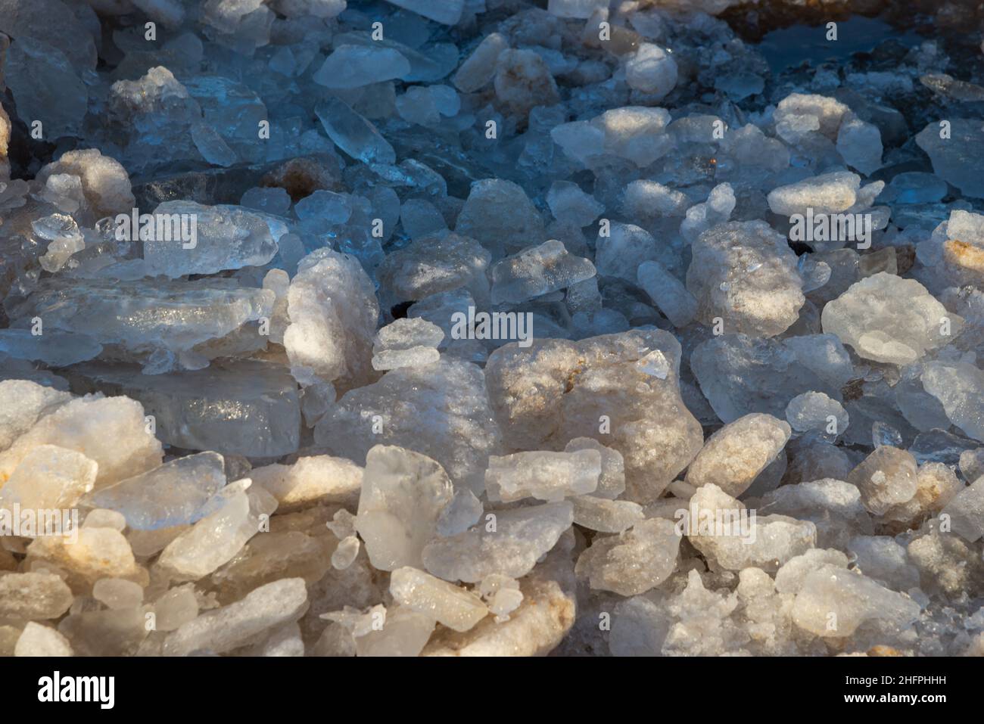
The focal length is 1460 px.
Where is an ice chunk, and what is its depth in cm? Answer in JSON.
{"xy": [147, 314], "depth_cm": 68.9}
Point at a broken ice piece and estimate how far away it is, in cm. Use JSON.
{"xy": [500, 543], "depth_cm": 60.3}
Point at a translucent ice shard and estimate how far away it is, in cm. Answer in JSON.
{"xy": [599, 400], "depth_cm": 69.2}
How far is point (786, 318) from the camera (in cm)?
76.7
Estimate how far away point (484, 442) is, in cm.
67.2
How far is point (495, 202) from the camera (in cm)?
83.9
